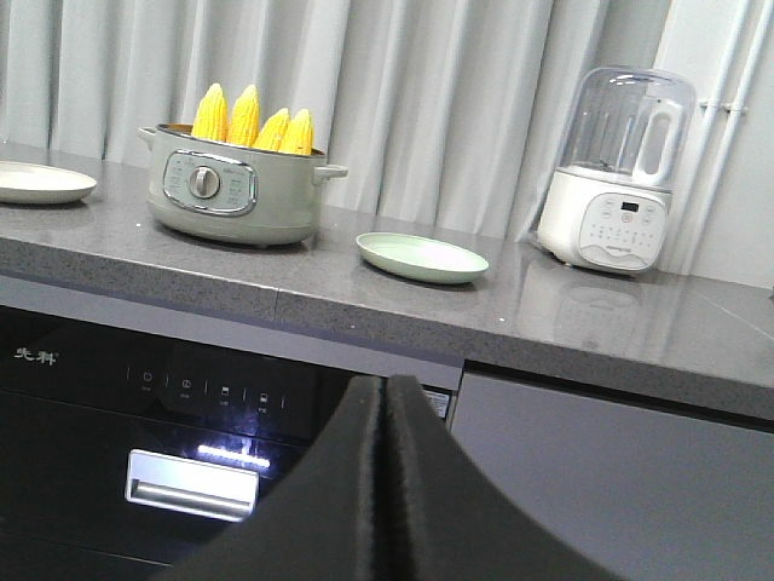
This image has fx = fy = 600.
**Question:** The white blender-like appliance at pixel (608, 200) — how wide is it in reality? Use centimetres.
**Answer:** 22.6 cm

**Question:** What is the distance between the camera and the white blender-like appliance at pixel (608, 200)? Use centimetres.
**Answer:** 105.4 cm

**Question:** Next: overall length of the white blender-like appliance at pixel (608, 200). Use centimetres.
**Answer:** 35.7 cm

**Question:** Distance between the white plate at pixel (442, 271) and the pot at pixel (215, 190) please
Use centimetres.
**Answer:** 30.8 cm

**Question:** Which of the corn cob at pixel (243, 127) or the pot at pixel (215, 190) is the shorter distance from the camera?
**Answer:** the pot

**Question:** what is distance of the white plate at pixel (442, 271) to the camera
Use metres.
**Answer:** 0.793 m

